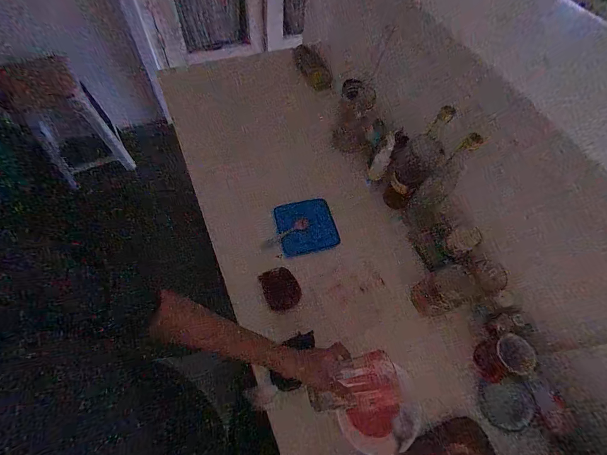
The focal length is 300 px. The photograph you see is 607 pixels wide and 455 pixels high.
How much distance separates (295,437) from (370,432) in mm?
127

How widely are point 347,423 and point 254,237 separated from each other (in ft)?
1.373

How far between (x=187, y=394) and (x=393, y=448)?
0.337 meters

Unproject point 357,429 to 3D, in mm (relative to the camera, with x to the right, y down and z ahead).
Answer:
(91, 340, 502)

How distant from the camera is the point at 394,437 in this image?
1.611 ft

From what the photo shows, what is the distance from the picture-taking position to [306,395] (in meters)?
0.535

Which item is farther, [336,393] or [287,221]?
[287,221]

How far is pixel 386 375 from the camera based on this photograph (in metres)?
0.526

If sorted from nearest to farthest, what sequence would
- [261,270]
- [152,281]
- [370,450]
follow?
[152,281], [370,450], [261,270]

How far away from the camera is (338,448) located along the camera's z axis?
495 mm

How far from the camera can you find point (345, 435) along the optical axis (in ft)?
1.641

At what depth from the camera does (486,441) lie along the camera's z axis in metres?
0.524

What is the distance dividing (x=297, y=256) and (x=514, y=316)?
45.3cm

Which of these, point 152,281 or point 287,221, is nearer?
point 152,281

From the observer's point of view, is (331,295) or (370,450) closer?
(370,450)

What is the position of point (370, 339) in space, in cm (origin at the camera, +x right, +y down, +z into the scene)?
(14.9, 25.0, 66.4)

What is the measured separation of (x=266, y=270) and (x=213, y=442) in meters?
0.333

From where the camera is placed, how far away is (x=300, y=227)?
715mm

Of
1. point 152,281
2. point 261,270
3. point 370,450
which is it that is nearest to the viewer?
point 152,281

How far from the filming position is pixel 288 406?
52.3 centimetres

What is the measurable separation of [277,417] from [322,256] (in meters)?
0.329

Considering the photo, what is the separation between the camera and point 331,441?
1.641ft

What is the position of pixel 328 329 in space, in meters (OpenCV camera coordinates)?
(0.056, 0.233, 0.681)
